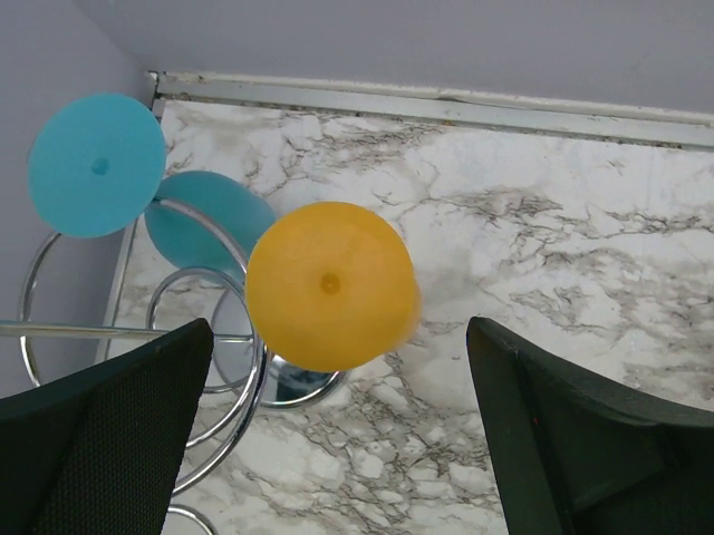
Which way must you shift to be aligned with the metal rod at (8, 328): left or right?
Left.
